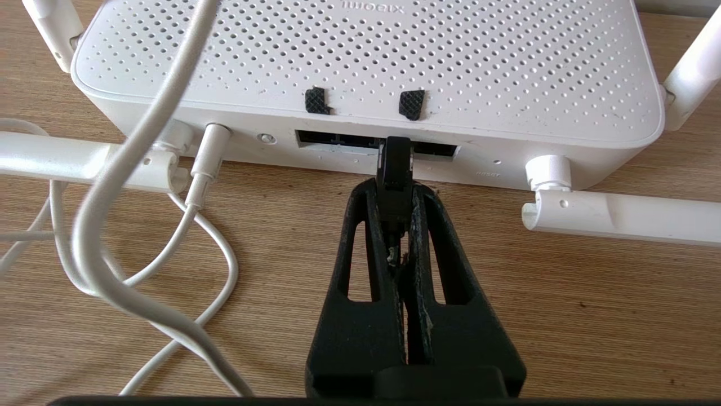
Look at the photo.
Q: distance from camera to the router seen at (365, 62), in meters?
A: Its depth is about 0.133 meters.
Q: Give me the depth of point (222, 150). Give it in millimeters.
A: It's 135 millimeters away.
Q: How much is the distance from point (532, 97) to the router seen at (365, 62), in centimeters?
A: Roughly 6.1 centimeters.
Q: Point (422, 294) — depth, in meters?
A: Close to 0.083 meters.
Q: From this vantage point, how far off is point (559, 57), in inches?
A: The depth is 5.2 inches.
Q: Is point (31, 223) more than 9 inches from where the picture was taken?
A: No
